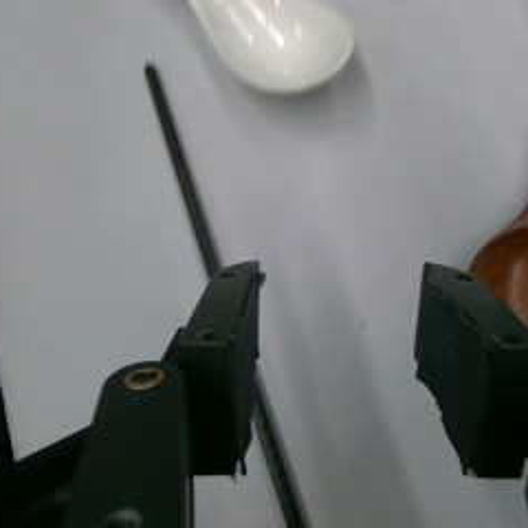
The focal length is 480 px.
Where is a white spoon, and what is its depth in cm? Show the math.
Pixel: (280, 38)
Endpoints: (214, 47), (353, 47)
Apparent span = 353 − 214 = 139 px
Real span ≈ 4.9 cm
Depth = focal length × real span / apparent span = 480 × 4.9 / 139 = 16.9 cm
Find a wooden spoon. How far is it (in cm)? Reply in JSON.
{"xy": [524, 265], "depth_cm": 15.5}
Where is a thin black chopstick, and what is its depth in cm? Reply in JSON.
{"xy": [280, 478], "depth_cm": 14.9}
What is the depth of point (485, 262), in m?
0.158
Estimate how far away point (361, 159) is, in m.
0.176
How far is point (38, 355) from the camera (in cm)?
15.5
